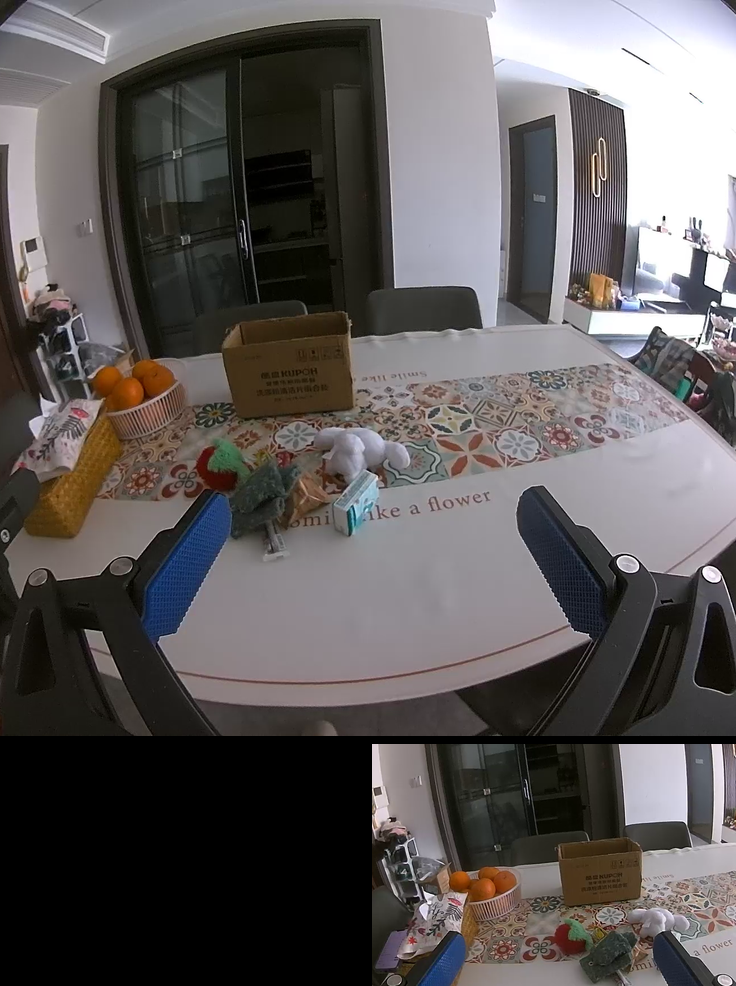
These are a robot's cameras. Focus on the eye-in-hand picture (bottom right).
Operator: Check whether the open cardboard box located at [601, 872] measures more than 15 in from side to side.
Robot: No
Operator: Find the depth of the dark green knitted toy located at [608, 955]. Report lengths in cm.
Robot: 40.1 cm
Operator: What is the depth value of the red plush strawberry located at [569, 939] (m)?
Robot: 0.455 m
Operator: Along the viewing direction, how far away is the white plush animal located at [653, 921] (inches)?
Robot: 18.3 in
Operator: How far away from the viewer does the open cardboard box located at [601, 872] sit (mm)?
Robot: 614 mm
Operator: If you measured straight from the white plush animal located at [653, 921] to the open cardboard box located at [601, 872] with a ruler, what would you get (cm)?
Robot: 20.7 cm
